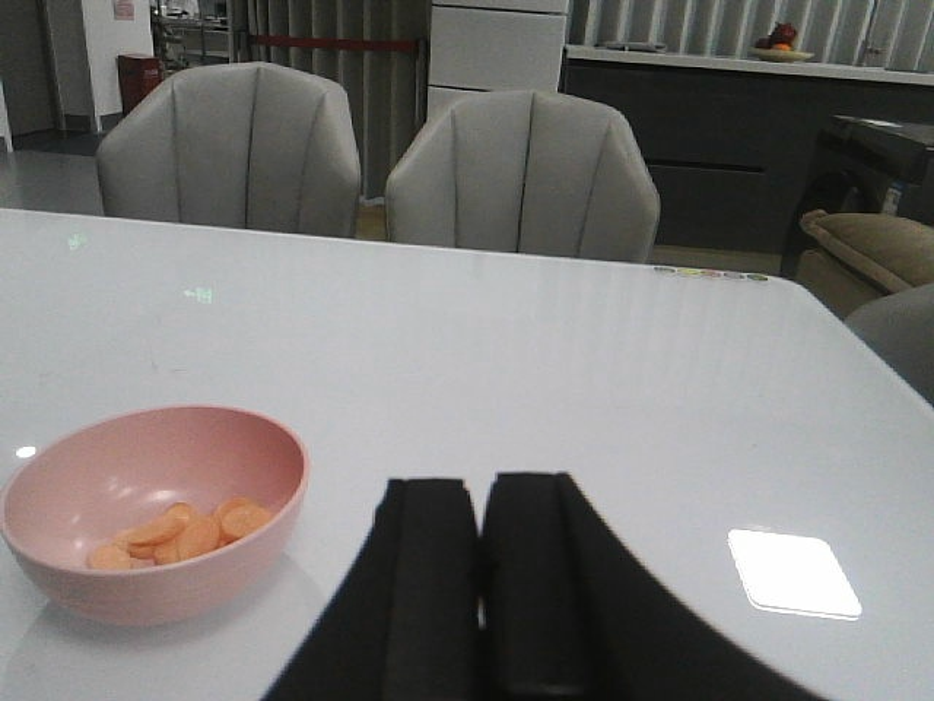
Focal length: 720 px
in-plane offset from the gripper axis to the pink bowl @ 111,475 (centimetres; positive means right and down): [-18.6, 12.9]
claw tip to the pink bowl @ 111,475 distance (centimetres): 32.0
